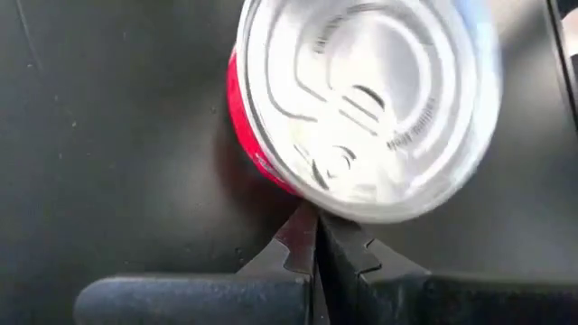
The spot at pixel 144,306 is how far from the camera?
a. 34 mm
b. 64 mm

a. 34 mm

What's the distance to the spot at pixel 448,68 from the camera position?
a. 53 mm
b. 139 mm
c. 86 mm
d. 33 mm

c. 86 mm

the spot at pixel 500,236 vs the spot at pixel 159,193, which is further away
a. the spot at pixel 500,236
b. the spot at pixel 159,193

a. the spot at pixel 500,236

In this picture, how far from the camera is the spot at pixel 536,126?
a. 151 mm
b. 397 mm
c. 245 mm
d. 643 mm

a. 151 mm

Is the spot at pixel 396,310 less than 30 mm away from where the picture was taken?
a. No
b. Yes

a. No

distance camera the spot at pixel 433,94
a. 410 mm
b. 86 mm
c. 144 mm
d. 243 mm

b. 86 mm

